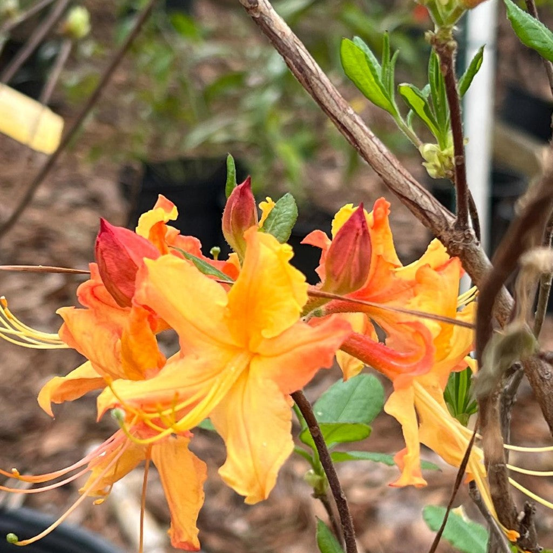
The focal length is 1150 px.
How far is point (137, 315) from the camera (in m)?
0.254
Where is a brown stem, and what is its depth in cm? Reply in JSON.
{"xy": [456, 124], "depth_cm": 23.4}
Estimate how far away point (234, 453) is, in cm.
23.7
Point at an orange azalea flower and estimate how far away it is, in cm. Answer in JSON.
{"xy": [233, 358], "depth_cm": 25.1}
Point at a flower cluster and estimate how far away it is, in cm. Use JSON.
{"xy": [251, 346], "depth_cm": 24.9}
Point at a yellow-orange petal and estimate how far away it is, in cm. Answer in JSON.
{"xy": [253, 435], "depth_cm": 23.6}
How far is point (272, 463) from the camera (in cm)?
23.1
